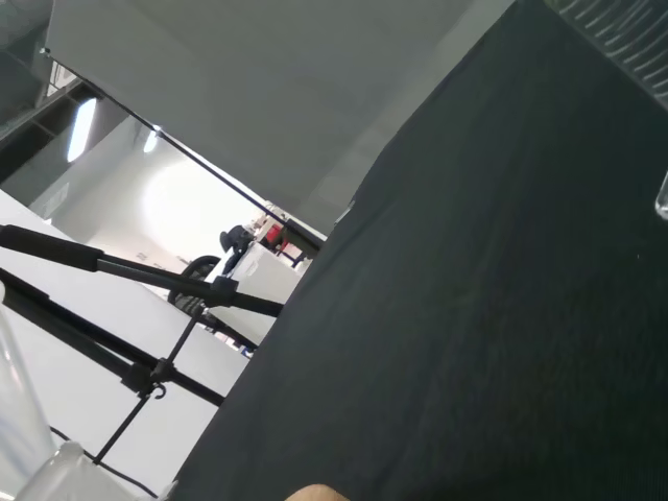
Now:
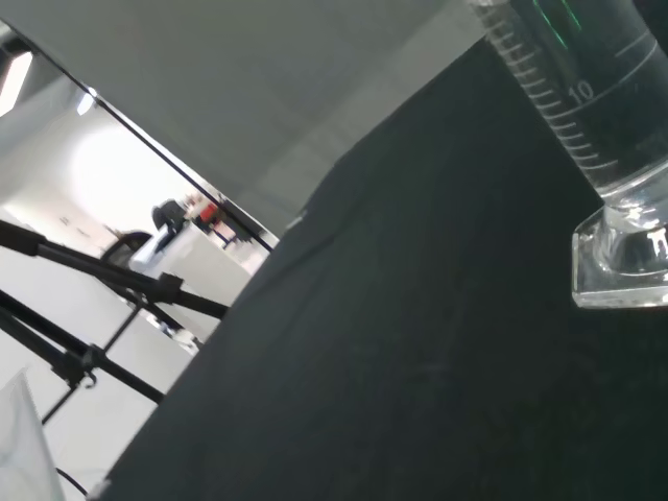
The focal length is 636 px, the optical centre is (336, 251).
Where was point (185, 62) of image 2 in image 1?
[232, 82]
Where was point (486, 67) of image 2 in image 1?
[522, 21]
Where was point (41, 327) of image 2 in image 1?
[109, 342]
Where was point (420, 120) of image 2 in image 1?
[458, 89]
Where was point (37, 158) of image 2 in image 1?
[110, 199]
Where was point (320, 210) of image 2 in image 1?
[367, 196]
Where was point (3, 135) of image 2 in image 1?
[78, 180]
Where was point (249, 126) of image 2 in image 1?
[301, 138]
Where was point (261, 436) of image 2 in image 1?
[308, 407]
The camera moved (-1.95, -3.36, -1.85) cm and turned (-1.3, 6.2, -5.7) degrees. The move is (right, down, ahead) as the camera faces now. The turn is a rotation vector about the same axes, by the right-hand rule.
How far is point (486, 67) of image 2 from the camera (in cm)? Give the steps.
Match in image 1: (522, 21)
Lens distortion: small
Corrected for the turn = (522, 21) rotated by (1.3, -6.2, 5.7) degrees = (473, 27)
Disparity in y = 27 - 67 = -40 px
Pixels from centre = 27 - 251 = -224 px
Depth = (focal length * move down - pixels from centre * move ahead) / disparity = (636 * (-3.36) - (-224) * (-1.85)) / (-40) = (-2136.96 - 414.4) / (-40) = -2551.36 / (-40) = 63.8 cm
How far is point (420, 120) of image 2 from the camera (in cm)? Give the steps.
Match in image 1: (458, 89)
Lens distortion: small
Corrected for the turn = (458, 89) rotated by (1.3, -6.2, 5.7) degrees = (404, 86)
Disparity in y = 86 - 120 = -34 px
Pixels from centre = 86 - 251 = -165 px
Depth = (focal length * move down - pixels from centre * move ahead) / disparity = (636 * (-3.36) - (-165) * (-1.85)) / (-34) = (-2136.96 - 305.25) / (-34) = -2442.21 / (-34) = 71.8 cm
